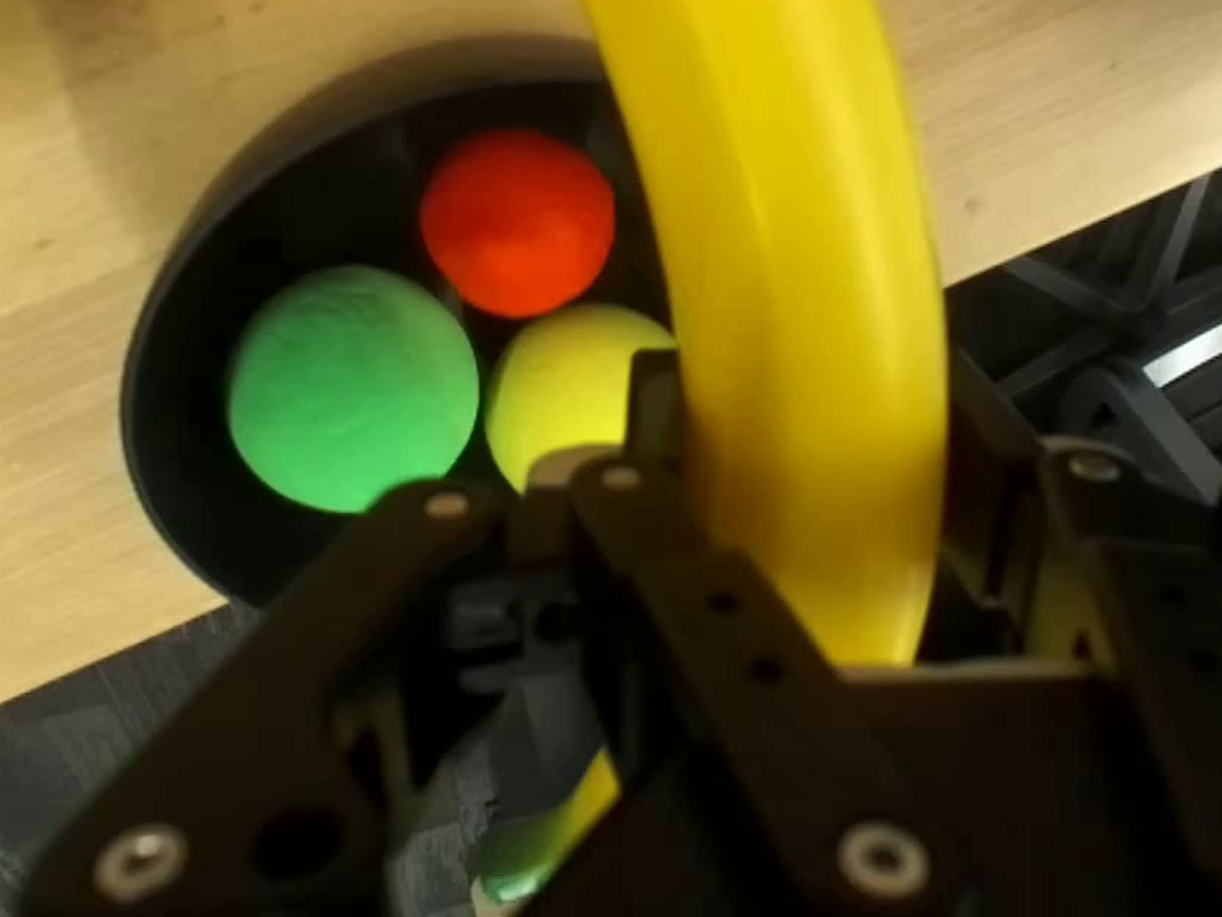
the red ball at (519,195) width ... 4.3 cm
